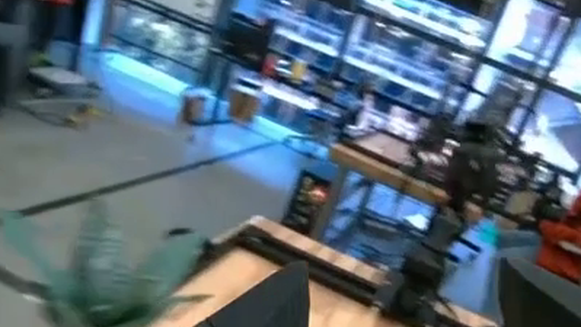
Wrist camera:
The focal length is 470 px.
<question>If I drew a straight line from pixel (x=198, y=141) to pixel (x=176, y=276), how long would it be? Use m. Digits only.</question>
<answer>4.19</answer>
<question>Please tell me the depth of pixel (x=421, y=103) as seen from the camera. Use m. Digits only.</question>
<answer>4.81</answer>
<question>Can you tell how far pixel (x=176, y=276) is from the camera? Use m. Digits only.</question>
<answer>0.50</answer>
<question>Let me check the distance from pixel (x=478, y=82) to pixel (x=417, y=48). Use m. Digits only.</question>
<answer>0.71</answer>
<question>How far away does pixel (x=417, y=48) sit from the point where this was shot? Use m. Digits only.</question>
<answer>4.71</answer>
